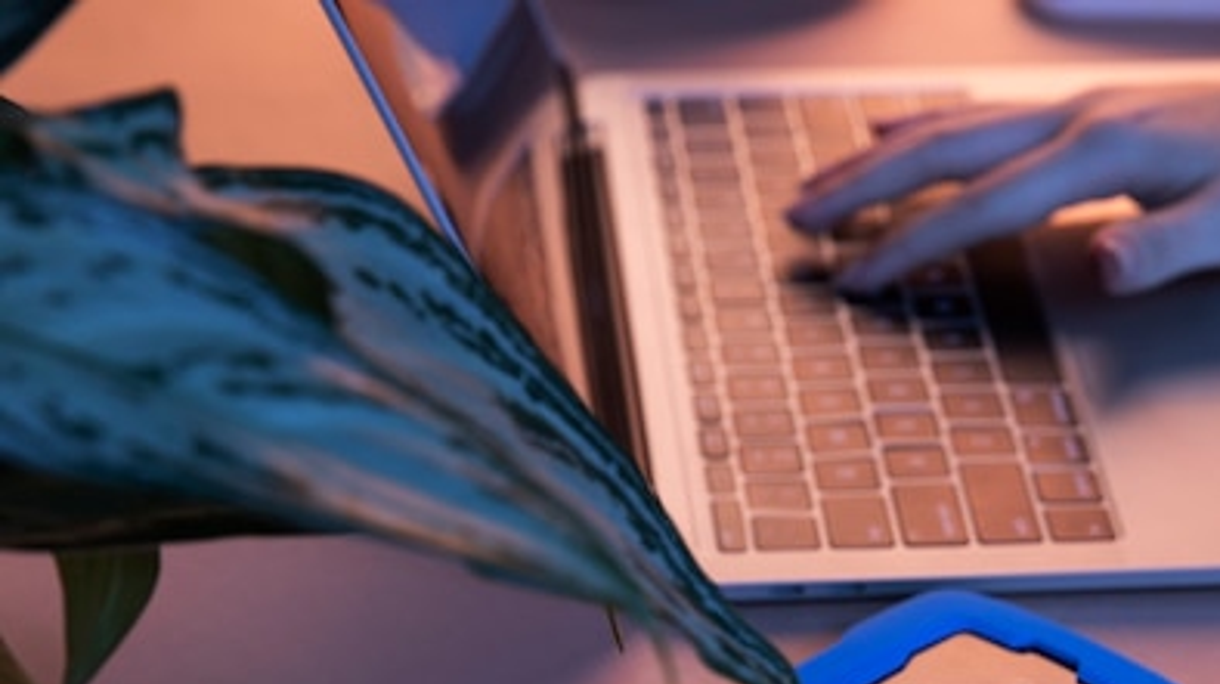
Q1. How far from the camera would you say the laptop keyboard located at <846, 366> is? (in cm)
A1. 96.3 centimetres from the camera.

